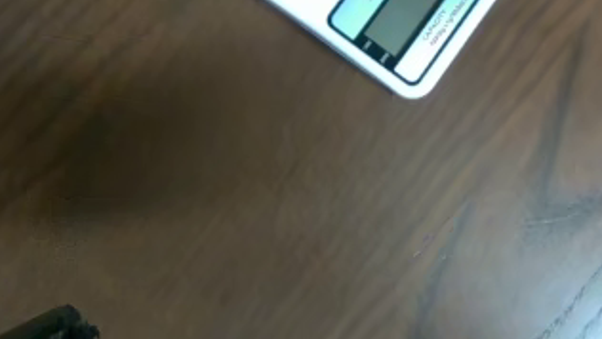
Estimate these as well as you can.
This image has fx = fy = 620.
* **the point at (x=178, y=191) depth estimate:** 12.9 in.
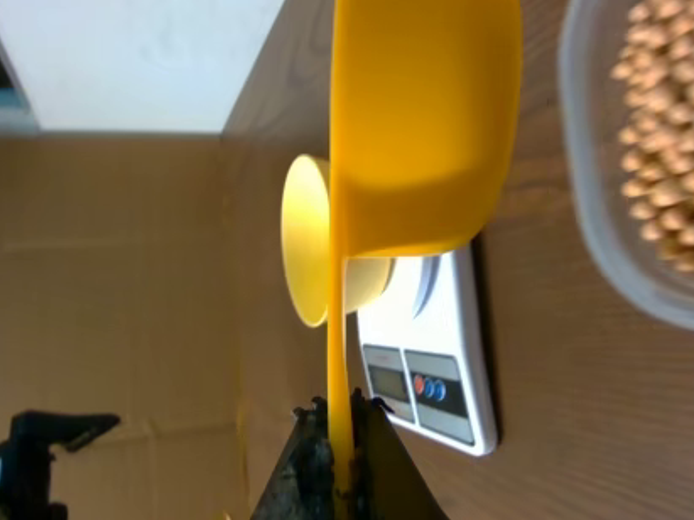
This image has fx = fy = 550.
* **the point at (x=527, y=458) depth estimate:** 12.2 in.
